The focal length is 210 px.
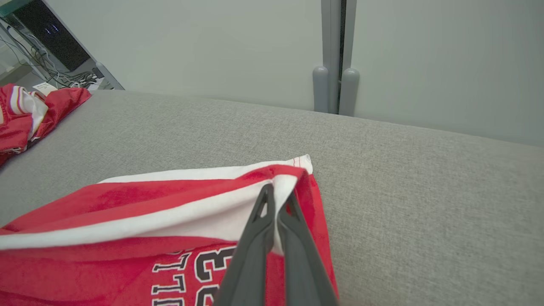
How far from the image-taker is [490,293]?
11.6 cm

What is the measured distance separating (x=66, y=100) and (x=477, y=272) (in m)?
0.557

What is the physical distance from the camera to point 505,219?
0.139 m

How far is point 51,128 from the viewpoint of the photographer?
323 millimetres

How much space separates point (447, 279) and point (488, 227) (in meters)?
0.052

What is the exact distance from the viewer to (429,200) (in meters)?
0.154

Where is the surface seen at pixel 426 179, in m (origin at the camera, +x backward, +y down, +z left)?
(-0.161, 0.007, -0.120)

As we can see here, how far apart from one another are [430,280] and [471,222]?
2.12 inches

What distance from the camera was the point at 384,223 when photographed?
0.153 m

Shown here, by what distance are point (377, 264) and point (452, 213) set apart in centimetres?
6.8

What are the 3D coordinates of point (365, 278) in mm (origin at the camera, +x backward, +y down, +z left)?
(-135, 70, -60)

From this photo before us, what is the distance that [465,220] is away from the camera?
0.143 meters

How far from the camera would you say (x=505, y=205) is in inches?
5.65

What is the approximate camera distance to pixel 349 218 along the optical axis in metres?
0.159

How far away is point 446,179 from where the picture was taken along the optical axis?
6.25 inches

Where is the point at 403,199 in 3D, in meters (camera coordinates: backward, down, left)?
(-0.159, 0.022, -0.100)
